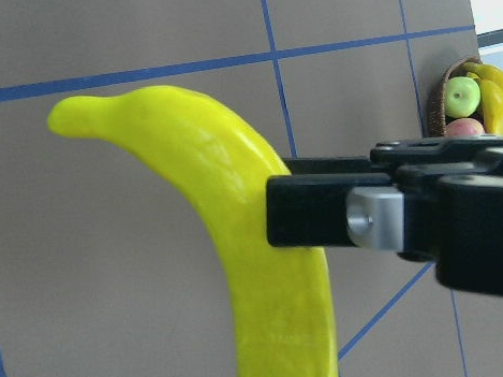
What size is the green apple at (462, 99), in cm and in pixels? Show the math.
True span ≈ 7.4 cm
Opposite edges: (462, 76), (462, 117)
Apparent span = 117 − 76 = 41 px
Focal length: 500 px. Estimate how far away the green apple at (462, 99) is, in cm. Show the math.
Depth = focal length × true span ÷ apparent span = 500 × 7.4 ÷ 41 = 90.2 cm
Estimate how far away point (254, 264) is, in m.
0.159
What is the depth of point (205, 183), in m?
0.164
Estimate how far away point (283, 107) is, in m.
0.611
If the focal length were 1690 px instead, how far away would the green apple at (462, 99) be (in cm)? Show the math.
Depth = focal length × true span ÷ apparent span = 1690 × 7.4 ÷ 41 = 305.0 cm
